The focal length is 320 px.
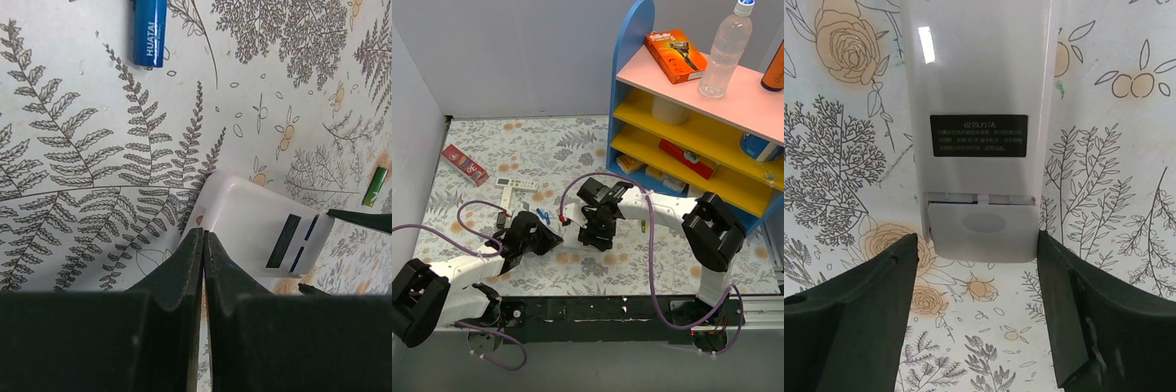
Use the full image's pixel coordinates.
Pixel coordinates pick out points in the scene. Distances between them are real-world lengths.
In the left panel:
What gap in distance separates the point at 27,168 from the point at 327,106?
188 millimetres

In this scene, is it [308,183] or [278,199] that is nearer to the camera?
[278,199]

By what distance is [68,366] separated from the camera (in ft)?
0.10

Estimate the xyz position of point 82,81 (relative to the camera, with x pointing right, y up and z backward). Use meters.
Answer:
(-0.037, 0.037, -0.105)

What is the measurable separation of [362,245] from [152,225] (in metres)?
0.34

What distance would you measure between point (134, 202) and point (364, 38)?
0.648ft

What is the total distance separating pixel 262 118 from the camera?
0.17 meters

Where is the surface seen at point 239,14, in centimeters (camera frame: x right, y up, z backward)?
(1.9, 7.8, -13.8)

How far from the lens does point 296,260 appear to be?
0.22 metres

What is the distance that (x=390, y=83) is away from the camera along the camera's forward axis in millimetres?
275

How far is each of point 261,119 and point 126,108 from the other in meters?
0.08

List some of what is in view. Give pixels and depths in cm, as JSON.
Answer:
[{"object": "blue battery", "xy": [150, 32], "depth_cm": 10.5}]

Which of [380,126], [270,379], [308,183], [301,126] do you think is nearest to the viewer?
[270,379]

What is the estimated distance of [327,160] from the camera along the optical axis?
0.802ft

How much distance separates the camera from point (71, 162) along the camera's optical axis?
4.42 inches

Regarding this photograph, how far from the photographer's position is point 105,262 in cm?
13.7

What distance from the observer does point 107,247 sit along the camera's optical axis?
135mm

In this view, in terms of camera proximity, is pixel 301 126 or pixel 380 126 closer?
pixel 301 126
